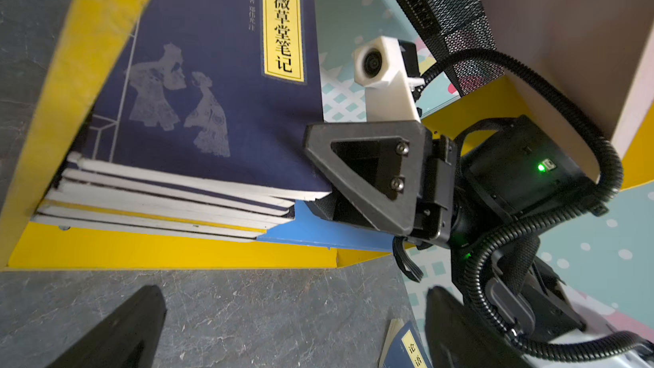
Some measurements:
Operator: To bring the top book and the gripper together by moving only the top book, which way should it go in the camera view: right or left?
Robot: right
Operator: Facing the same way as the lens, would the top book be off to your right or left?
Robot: left
